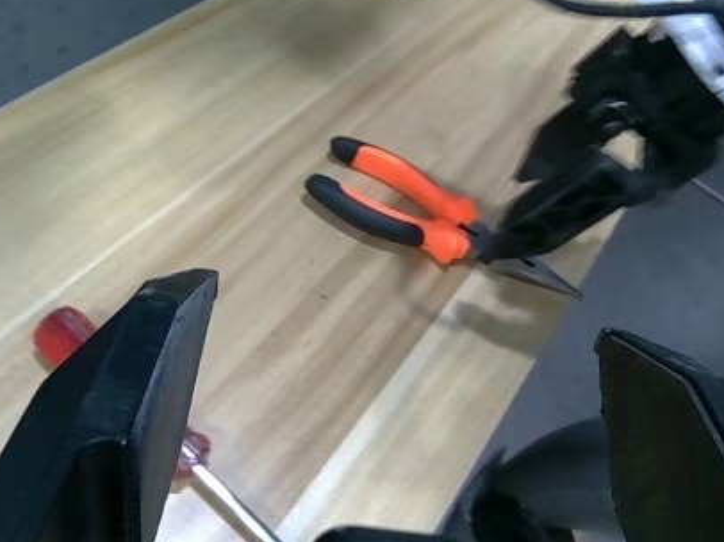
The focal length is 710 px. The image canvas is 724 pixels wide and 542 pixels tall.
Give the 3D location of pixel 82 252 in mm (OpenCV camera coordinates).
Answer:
(-128, -8, 324)

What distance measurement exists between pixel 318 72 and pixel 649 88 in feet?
0.659

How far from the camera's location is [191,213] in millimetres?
348

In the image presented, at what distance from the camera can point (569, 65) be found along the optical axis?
48.5cm

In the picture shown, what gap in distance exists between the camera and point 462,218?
0.372 meters

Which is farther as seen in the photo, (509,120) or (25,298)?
(509,120)

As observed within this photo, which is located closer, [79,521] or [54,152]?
[79,521]

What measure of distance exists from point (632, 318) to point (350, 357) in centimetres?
96.5

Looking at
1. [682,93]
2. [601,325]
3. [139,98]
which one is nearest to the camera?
[682,93]

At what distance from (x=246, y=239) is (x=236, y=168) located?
48mm

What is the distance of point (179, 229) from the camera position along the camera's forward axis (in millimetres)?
341

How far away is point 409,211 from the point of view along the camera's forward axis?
381 mm

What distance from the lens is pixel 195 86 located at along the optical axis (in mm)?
400

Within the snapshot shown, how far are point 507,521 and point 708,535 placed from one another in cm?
63.1

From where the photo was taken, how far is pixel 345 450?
28.9 centimetres

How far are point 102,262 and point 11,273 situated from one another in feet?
0.125

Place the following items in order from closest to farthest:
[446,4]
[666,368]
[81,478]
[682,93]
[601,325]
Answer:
[81,478]
[666,368]
[682,93]
[446,4]
[601,325]

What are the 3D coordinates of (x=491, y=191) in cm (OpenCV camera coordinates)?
(7.2, -4.4, 39.5)

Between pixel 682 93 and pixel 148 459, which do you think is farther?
pixel 682 93

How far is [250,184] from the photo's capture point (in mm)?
366

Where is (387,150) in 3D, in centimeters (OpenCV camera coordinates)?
(1.4, -6.7, 39.8)

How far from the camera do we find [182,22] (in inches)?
16.70

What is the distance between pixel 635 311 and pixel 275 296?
0.986 meters
